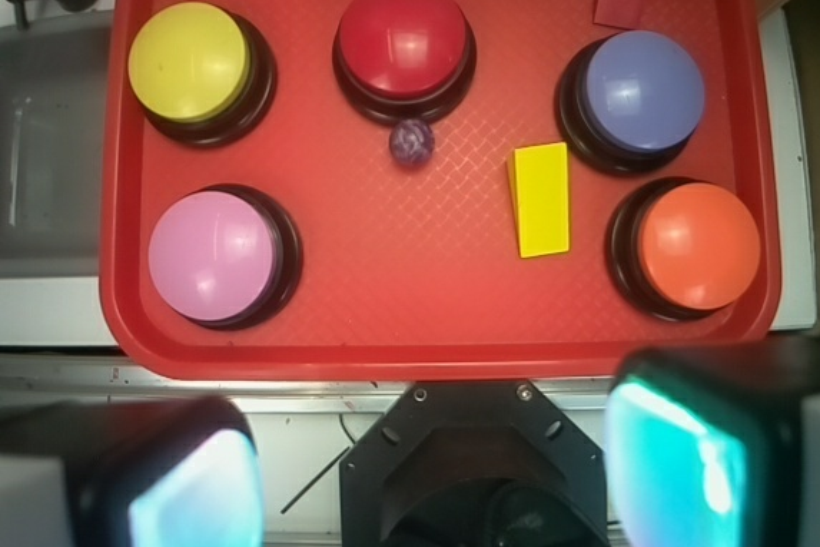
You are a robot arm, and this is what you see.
On the screen, which way vertically is the red tray @ [431, 358] from the red button @ [404, 37]? Up or down?
Answer:
down
State whether the red button @ [404, 37] lies to the right or left of the purple button @ [643, 89] as seen in the image.
Answer:
left
To head to the small glossy dark purple ball, should the red tray @ [431, 358] move down or up in the image?
Answer:
up
Moving the red tray @ [431, 358] toward the purple button @ [643, 89]: is that a move to the left or to the right in this view?
Answer:
right
which way does the red tray @ [431, 358] move in the image to get to the purple button @ [643, 89], up or down?
Answer:
up
To bring the small glossy dark purple ball to the purple button @ [643, 89], should the robot move it toward the left or the right side of the image?
Answer:
right
if the fingers only open to 1 cm, is the small glossy dark purple ball too wide for them? Return a boolean.
Answer:
true
